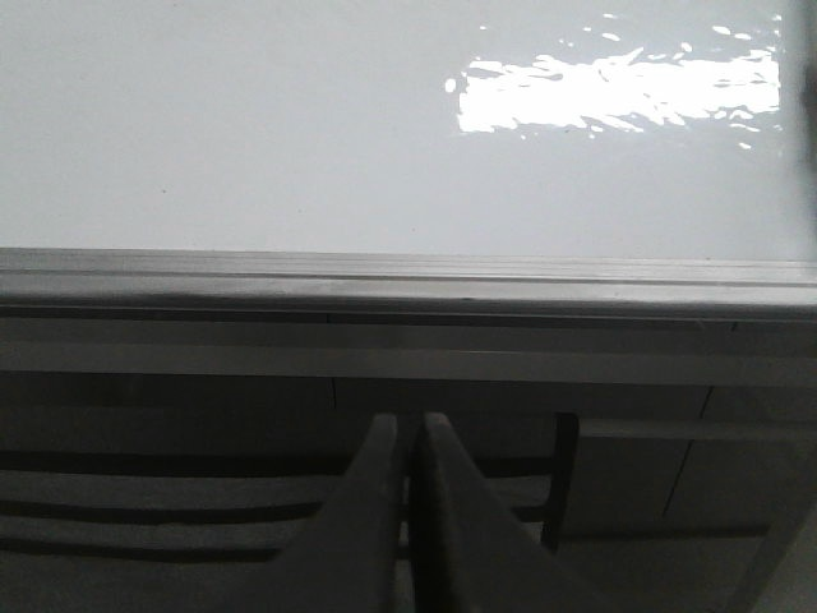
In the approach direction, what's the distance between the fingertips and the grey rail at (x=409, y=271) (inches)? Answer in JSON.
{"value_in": 5.0}
